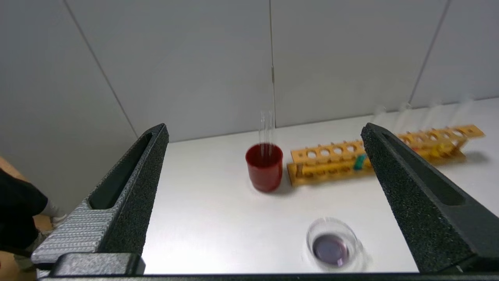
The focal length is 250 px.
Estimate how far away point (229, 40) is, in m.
0.58
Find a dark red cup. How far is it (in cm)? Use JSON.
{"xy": [267, 176], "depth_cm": 54.0}
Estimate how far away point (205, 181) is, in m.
0.64
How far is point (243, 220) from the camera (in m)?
0.55
